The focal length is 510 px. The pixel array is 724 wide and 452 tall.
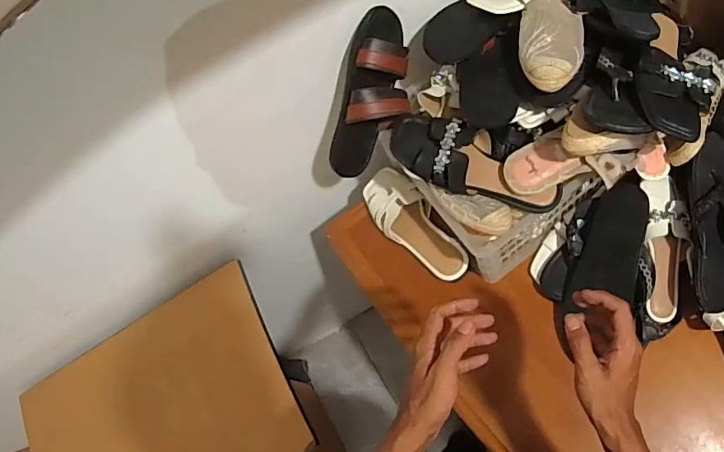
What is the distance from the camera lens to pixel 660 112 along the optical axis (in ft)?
1.650

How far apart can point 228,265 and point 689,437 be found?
87.4 centimetres

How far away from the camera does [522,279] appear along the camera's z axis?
0.775 meters

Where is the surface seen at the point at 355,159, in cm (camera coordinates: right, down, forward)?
(-1.1, -10.1, 78.1)

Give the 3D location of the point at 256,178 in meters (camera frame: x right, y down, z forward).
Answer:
(-0.189, -0.081, 0.887)

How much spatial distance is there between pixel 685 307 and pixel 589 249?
0.181 m

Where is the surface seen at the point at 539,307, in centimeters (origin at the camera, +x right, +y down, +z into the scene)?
(27.3, 13.4, 75.6)

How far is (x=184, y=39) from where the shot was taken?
1.979 ft

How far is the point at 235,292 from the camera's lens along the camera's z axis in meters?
0.944

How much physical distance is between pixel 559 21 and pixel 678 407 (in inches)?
23.50

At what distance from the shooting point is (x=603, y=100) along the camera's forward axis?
55.6 cm

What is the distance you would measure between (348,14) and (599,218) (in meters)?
0.490

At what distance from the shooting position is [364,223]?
0.891 meters

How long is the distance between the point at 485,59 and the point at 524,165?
160mm

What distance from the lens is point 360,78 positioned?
0.719m

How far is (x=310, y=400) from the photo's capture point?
1418mm

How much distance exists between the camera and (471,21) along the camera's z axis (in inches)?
26.68
